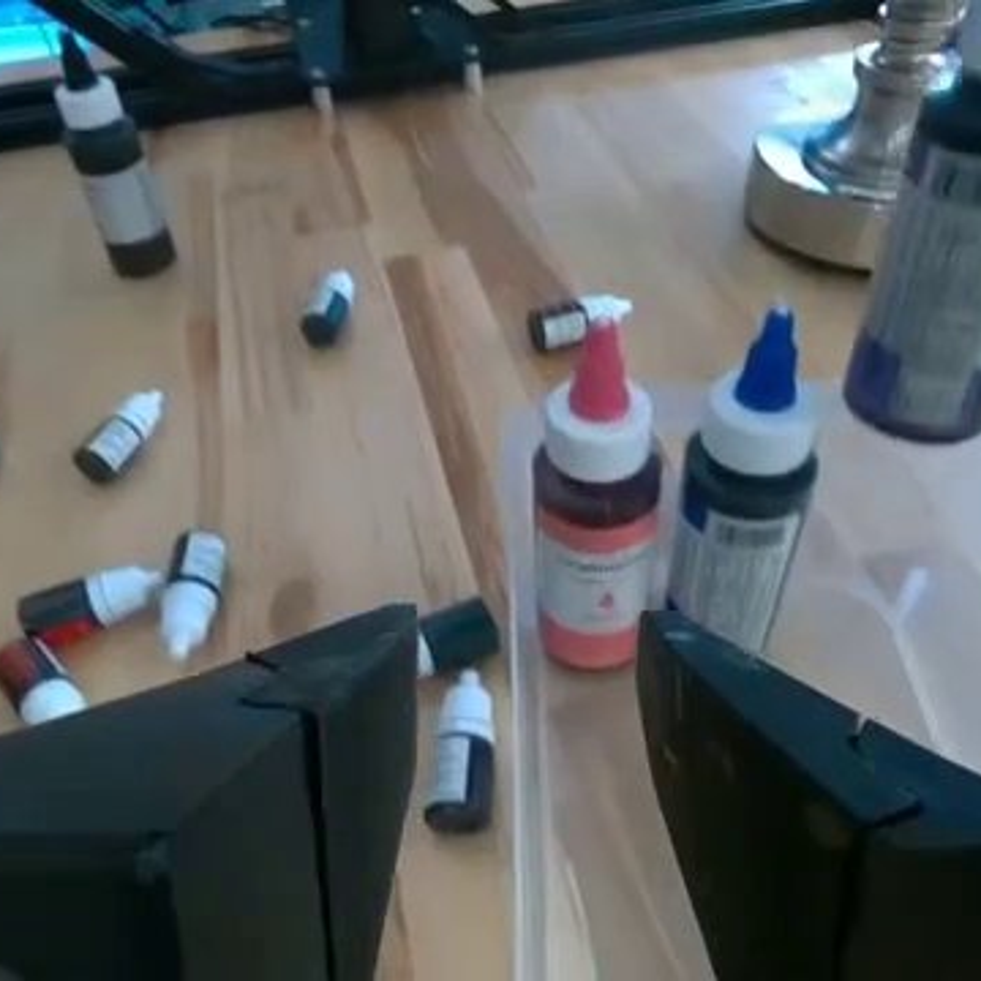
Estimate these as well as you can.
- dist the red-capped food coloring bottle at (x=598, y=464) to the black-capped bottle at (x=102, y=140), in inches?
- 12.5 in
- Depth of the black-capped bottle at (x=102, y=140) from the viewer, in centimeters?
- 41.7 cm
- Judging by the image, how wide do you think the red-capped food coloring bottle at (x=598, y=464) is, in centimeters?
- 3.4 cm
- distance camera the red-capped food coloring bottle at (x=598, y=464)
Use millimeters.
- 232 mm
